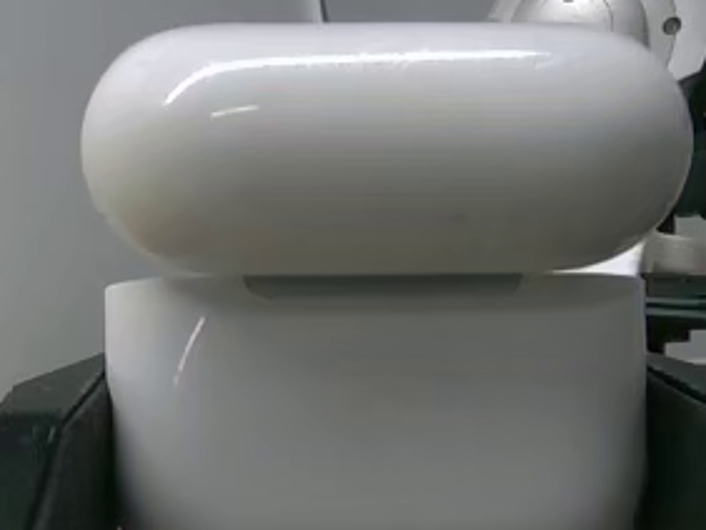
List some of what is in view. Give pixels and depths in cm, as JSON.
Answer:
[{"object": "hinged lid", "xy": [389, 146], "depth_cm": 7.5}]

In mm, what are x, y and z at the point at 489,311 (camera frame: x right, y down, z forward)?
(12, 4, 86)

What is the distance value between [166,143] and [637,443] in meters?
0.05

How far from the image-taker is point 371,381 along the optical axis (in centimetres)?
8.6

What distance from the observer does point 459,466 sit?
0.278ft

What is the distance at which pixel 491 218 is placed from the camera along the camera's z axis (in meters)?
0.08

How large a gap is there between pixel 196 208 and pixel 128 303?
0.02m

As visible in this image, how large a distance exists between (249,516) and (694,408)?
0.04 meters

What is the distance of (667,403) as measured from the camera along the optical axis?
8.7 centimetres

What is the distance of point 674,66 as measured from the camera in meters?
0.31

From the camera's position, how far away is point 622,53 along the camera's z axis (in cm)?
7.9

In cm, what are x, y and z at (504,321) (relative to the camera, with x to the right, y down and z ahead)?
(1.3, 0.5, 8.6)

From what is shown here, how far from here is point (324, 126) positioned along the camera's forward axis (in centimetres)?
7.5

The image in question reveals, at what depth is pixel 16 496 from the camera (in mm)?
67
